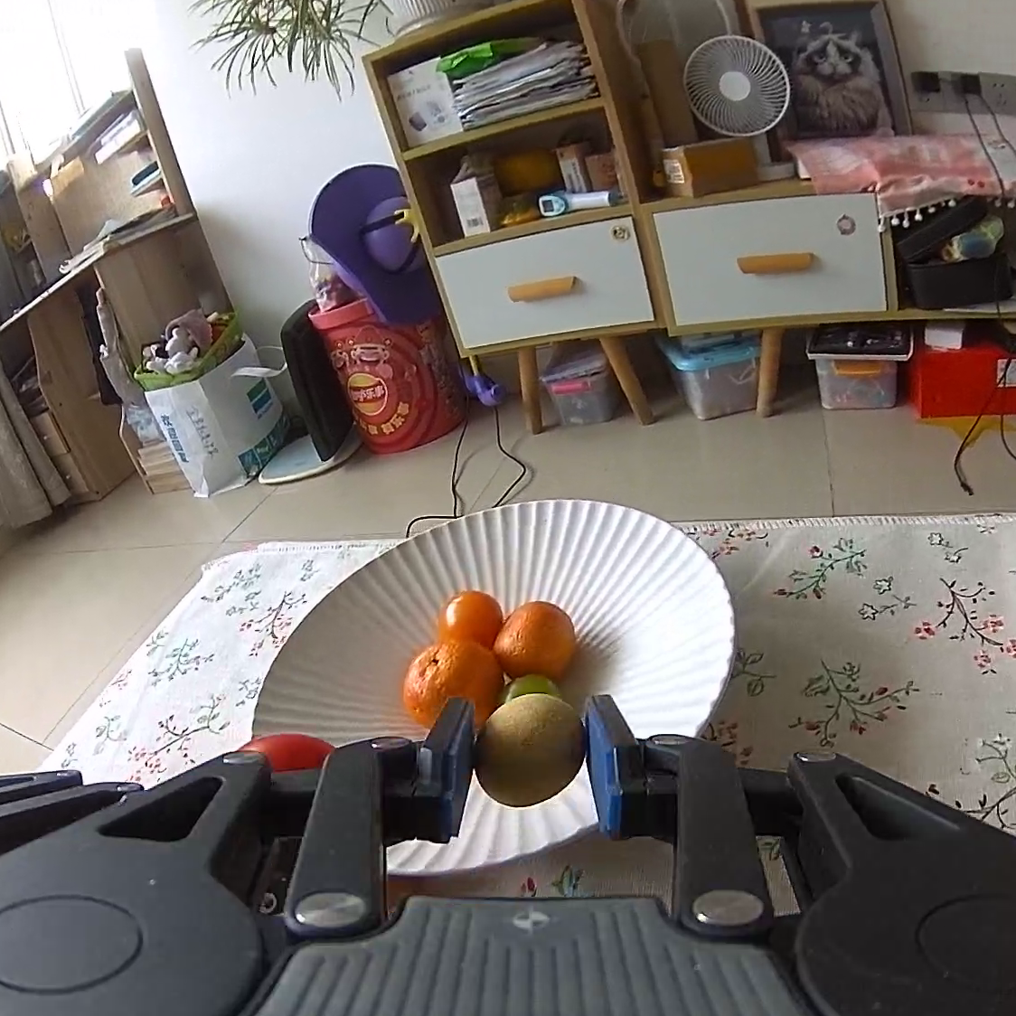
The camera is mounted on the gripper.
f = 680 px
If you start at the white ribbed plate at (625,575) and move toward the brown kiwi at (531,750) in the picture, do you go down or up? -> down
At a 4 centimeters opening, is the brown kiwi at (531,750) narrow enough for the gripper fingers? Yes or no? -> yes
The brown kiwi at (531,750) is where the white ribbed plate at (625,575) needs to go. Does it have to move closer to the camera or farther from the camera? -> closer
